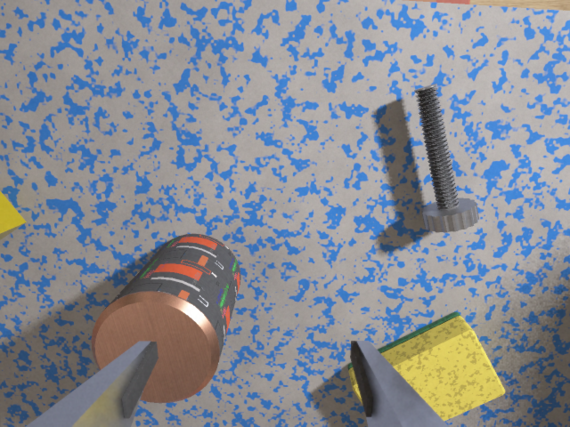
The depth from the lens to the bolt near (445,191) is eleven inches.
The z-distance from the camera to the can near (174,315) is eight inches.
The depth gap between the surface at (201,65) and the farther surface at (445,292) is two inches.
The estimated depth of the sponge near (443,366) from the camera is twelve inches.
